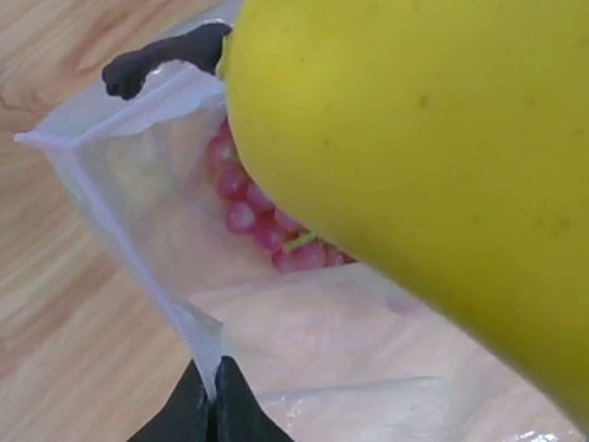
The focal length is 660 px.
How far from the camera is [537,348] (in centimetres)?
7.0

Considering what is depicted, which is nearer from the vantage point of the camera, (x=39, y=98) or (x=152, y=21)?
(x=39, y=98)

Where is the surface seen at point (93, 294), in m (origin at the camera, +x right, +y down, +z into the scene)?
(-0.107, 0.039, 0.339)

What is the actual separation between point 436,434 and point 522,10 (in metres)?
0.332

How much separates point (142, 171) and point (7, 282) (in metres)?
0.092

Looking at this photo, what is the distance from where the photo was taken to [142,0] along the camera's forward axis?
0.383m

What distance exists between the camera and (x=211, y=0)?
0.394 metres

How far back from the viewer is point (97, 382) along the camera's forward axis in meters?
0.330

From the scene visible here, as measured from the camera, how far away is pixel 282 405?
0.350 metres

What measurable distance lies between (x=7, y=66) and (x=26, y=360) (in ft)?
0.529

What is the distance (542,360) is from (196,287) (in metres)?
0.290

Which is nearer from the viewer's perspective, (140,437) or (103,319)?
(140,437)

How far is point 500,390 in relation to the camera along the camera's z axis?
372mm

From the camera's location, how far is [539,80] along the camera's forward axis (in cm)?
6.7

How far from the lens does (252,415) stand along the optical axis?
102mm

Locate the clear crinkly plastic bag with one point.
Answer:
(345, 348)

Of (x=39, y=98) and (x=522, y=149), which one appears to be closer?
(x=522, y=149)

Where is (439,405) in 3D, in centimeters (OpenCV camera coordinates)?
(7.9, 10.2, 36.5)
